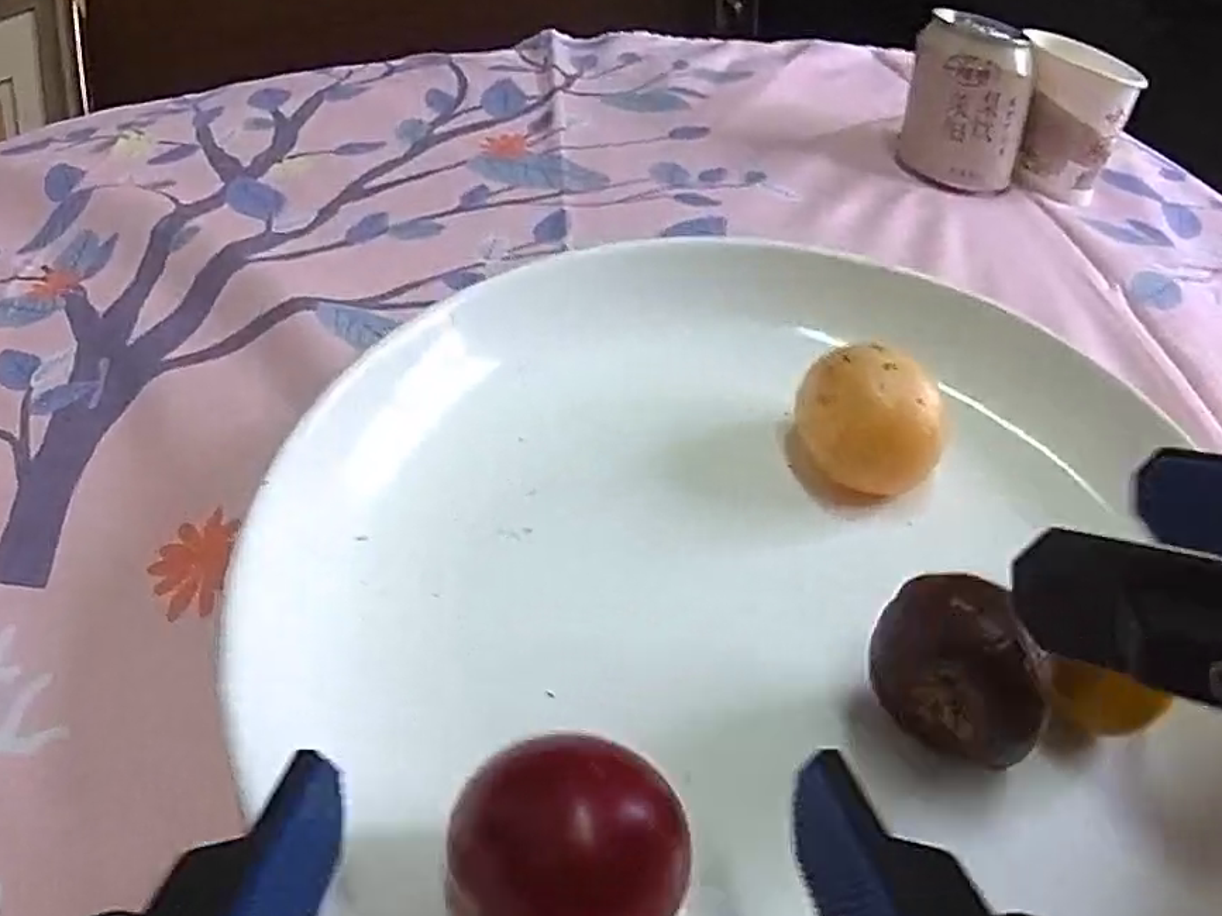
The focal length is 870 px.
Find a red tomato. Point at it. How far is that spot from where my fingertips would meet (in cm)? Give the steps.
Where the fingertips would meet: at (563, 778), depth: about 13.1 cm
Red tomato: at (565, 847), depth: about 12.1 cm
Ahead = object depth - fingertip depth = 12.1 - 13.1 = -1.0 cm
Right of the fingertips: about 0.0 cm
Down from the fingertips: about 0.8 cm
Total distance = sqrt(ahead^2 + right^2 + down^2) = sqrt((-1.0)^2 + 0.0^2 + 0.8^2) = 1.3 cm
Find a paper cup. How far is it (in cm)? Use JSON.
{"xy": [1083, 90], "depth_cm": 34.2}
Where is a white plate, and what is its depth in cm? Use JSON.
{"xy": [543, 510], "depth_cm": 21.8}
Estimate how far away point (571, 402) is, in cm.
23.8
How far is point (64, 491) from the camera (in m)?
0.235
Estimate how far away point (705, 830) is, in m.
0.164
